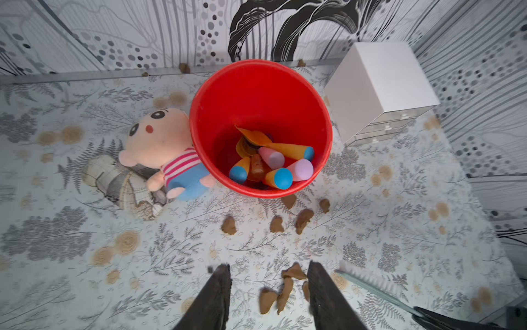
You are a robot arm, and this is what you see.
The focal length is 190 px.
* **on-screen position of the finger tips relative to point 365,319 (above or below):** above
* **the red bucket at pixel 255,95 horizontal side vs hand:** left
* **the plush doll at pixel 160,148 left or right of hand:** left
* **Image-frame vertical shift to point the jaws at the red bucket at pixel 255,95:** up
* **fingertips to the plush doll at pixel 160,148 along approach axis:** 23.0 cm
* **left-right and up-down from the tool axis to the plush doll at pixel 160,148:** 18.0 cm to the left / 2.9 cm down
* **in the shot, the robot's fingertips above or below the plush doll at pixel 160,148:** below
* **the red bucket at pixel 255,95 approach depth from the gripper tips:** 29.6 cm
